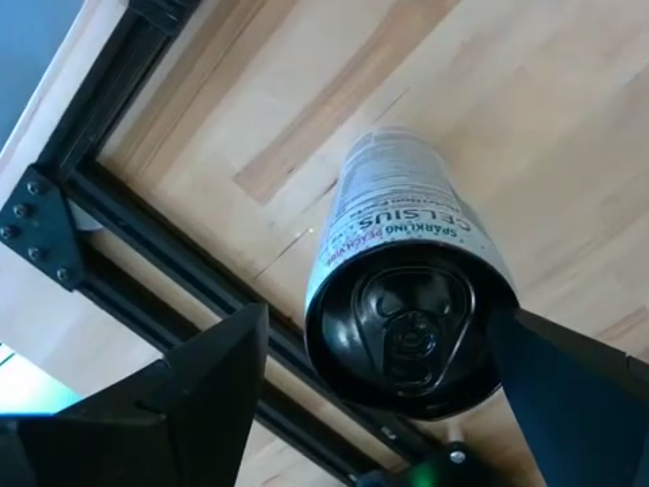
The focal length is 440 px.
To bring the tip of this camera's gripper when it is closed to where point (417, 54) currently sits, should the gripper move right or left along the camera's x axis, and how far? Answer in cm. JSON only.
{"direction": "right", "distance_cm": 3.2}

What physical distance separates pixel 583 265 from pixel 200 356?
249mm

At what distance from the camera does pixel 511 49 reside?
21.1 cm

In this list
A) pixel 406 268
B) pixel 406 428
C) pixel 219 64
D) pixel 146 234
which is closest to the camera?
pixel 406 268

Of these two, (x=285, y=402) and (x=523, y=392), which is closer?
(x=523, y=392)

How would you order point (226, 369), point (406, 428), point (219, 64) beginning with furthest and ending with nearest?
point (406, 428) > point (219, 64) > point (226, 369)

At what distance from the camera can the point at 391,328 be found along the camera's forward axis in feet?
0.336

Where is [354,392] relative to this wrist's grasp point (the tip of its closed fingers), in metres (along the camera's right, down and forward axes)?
(-0.007, 0.019, 0.004)

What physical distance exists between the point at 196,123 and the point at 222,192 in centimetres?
4.2

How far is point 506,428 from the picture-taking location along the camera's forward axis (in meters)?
0.314

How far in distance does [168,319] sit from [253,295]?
59 mm

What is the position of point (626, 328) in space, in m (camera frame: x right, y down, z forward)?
(0.191, 0.054, 0.266)

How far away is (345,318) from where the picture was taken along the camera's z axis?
10.6cm

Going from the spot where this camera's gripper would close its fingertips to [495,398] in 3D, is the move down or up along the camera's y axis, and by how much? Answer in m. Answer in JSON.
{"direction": "down", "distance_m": 0.090}

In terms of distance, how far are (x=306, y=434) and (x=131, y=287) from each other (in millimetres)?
158

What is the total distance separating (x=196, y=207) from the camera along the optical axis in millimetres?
272

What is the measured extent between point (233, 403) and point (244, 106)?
19.3cm

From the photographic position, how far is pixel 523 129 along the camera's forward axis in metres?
0.226

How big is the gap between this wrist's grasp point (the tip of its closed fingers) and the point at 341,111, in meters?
0.156

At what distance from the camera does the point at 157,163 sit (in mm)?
263

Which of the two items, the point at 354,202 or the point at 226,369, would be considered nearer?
the point at 226,369

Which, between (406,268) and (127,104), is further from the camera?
(127,104)

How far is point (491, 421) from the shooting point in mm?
314

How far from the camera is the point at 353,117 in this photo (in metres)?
0.236

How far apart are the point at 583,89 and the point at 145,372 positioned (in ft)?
0.771

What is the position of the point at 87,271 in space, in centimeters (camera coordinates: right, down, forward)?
(-14.6, 1.7, 27.4)

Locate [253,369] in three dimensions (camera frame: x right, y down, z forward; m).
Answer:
(-0.015, 0.026, 0.092)
